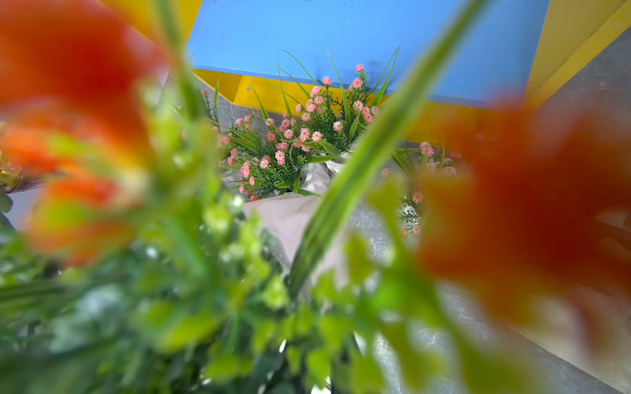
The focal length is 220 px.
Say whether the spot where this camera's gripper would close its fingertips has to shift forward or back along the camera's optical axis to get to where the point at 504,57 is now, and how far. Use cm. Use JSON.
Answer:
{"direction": "forward", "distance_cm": 11.8}

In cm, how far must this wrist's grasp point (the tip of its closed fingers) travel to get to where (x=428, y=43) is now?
27.3

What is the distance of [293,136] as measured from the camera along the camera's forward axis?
26.0 cm

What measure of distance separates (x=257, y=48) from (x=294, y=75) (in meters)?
0.083

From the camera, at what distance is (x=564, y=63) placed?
0.526 ft

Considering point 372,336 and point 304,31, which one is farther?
point 304,31

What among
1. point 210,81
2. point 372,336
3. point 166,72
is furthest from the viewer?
point 210,81

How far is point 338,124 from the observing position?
23.7 centimetres

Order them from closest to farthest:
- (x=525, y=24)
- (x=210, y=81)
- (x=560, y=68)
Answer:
(x=560, y=68) < (x=525, y=24) < (x=210, y=81)

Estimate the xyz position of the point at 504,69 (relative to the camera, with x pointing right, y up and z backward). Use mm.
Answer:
(180, 109, -212)

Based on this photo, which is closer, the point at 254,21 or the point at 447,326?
the point at 447,326

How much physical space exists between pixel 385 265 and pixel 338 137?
0.651ft

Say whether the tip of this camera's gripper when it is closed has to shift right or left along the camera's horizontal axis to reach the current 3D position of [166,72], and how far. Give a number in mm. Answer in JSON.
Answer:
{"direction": "left", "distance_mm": 70}

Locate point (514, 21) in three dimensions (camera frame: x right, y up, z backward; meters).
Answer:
(0.192, 0.155, -0.215)

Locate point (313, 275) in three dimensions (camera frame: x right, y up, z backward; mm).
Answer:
(-1, -25, -71)

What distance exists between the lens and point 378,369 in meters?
0.061

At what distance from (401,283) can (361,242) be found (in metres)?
0.015

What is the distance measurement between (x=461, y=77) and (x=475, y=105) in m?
0.030

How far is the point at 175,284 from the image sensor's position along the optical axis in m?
0.051

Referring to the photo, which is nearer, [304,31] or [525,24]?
[525,24]

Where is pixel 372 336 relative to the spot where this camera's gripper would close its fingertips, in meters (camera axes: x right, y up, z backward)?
(0.013, 0.018, 0.041)

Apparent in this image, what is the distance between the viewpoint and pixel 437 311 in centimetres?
6.3

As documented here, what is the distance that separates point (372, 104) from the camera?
0.255 metres

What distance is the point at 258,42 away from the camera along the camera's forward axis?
1.063ft

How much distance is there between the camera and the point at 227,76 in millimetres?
456

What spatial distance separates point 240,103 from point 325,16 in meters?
0.278

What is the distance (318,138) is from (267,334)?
204 millimetres
